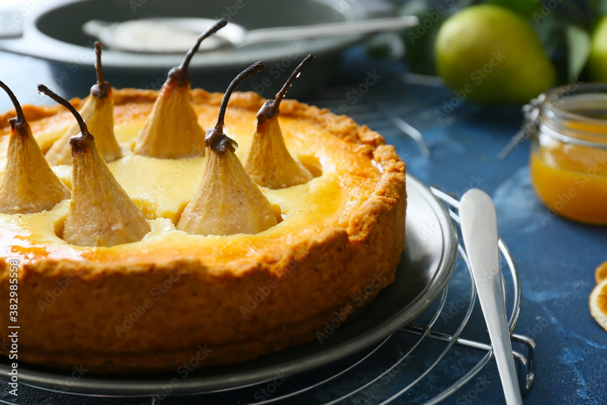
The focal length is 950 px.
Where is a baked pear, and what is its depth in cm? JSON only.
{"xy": [226, 186], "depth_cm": 38.7}
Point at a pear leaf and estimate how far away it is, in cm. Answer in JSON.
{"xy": [576, 50], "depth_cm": 58.9}
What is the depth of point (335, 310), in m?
0.39
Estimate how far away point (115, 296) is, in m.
0.36
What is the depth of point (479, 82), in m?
0.60
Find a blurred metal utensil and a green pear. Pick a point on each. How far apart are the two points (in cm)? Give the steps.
Blurred metal utensil: pixel (228, 35), depth ≈ 62.2 cm
Green pear: pixel (491, 56), depth ≈ 58.8 cm
Difference in the image plane ≈ 16.6 cm
Depth difference = 62.2 − 58.8 = 3.4 cm
Distance = √(difference in the image plane² + depth difference²) = √(16.6² + 3.4²) = 16.9 cm
